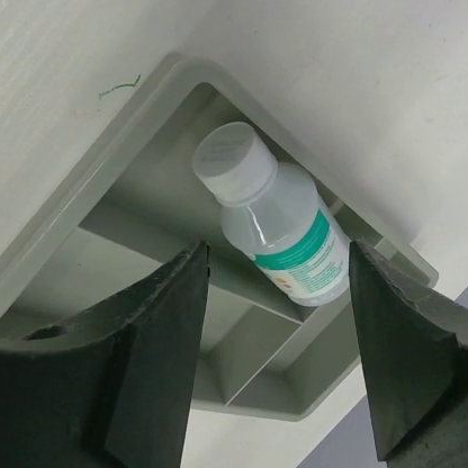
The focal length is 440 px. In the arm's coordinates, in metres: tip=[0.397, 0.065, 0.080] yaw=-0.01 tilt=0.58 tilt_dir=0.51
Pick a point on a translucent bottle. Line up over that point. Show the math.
Translucent bottle: at (275, 233)
Spot straight below the gripper: (239, 202)
Offset right in the image ≈ 0.012 m
Offset up in the image ≈ -0.016 m
Image right, in the arm's axes = (cos(yaw), sin(yaw)) = (cos(-0.01), sin(-0.01)) = (1.000, -0.010)
Image up, in the arm's axes = (-sin(yaw), cos(yaw)) = (0.010, 1.000)
Move = offset right × image right + offset up × image up = 0.012 × (1.000, -0.010) + (-0.016) × (0.010, 1.000) = (0.012, -0.016) m
New position = tip + move = (0.397, 0.065) + (0.012, -0.016) = (0.409, 0.049) m
Distance to move = √(0.012² + (-0.016)²) = 0.02000 m
Lined up already (within 0.02 m)? 0.02000 ≥ 0.02, so no
